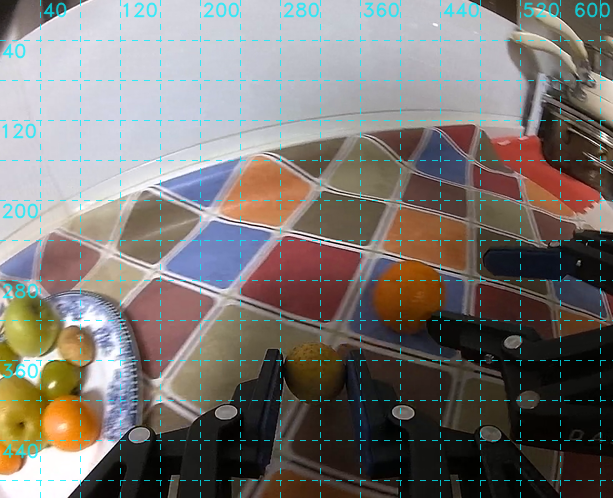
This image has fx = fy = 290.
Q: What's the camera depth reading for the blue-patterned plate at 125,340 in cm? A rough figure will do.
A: The estimated depth of the blue-patterned plate at 125,340 from the camera is 15 centimetres.
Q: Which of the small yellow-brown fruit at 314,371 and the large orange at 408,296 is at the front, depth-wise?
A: In the comparison between the small yellow-brown fruit at 314,371 and the large orange at 408,296, the closer to the camera is the small yellow-brown fruit.
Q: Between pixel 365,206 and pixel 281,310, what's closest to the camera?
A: Depth-wise, of pixel 365,206 and pixel 281,310, the nearer is pixel 281,310.
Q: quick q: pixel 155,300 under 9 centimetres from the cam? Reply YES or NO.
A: NO.
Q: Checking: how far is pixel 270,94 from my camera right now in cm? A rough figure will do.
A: Seen from the camera, pixel 270,94 lies at a depth of 26 centimetres.
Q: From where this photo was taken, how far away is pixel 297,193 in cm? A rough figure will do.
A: Pixel 297,193 sits 28 centimetres from the camera.
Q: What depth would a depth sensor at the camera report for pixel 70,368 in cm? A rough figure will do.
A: The distance from the camera to pixel 70,368 is 13 centimetres.
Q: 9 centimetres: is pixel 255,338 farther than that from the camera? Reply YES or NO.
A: YES.
